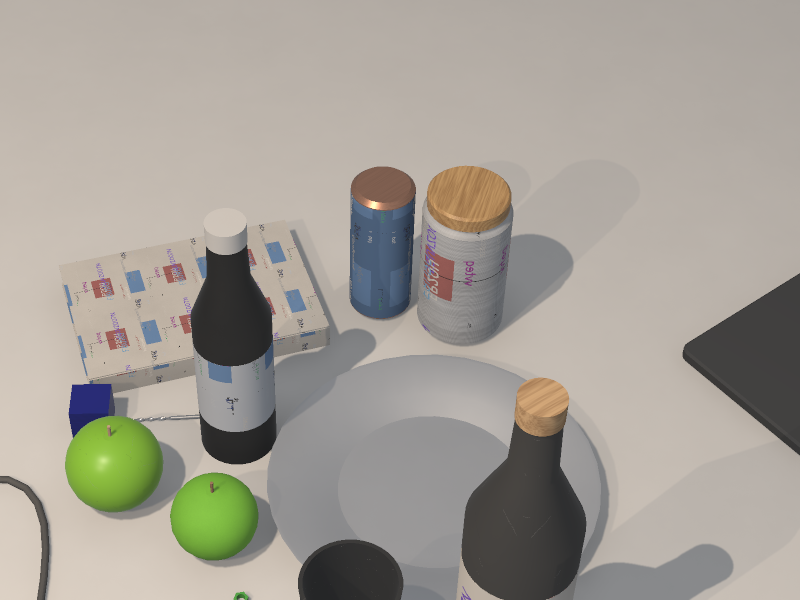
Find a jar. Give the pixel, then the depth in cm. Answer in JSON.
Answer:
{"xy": [464, 254], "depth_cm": 125.7}

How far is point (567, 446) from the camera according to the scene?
124.4 centimetres

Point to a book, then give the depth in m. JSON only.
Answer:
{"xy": [159, 296], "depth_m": 1.337}

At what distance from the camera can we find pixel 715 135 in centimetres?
154.7

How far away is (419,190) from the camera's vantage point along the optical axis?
147.7 cm

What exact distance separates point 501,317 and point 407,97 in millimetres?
325

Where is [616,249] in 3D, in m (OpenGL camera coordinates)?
(0.196, 0.046, -1.428)

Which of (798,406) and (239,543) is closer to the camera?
(239,543)

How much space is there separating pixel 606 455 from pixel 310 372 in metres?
0.25

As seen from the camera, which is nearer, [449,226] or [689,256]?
[449,226]

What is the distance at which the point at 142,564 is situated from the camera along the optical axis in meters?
1.17

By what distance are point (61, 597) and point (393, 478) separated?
0.27 meters

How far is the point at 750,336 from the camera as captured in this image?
1.34m

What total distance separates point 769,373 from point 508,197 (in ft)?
0.88

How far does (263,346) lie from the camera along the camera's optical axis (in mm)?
1162

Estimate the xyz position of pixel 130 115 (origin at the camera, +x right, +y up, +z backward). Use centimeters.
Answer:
(-26.4, 18.1, -154.2)

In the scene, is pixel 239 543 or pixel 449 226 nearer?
pixel 239 543

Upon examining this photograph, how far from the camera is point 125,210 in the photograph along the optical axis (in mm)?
1445

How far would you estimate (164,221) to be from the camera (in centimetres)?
143.6
